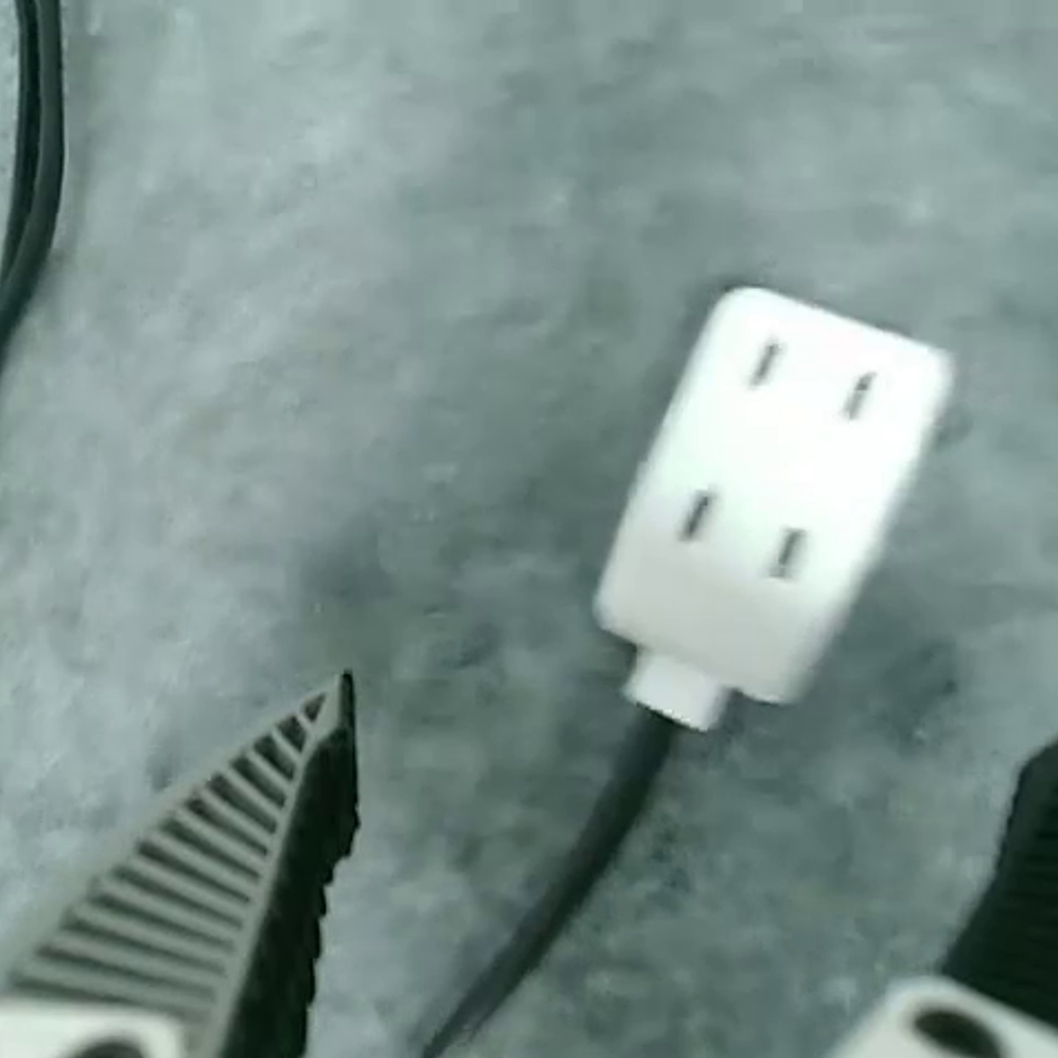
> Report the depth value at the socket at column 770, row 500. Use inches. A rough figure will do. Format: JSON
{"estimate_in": 5}
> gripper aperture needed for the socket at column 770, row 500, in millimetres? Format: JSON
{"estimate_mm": 31}
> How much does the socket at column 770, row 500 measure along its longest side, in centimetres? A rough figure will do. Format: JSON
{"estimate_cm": 6}
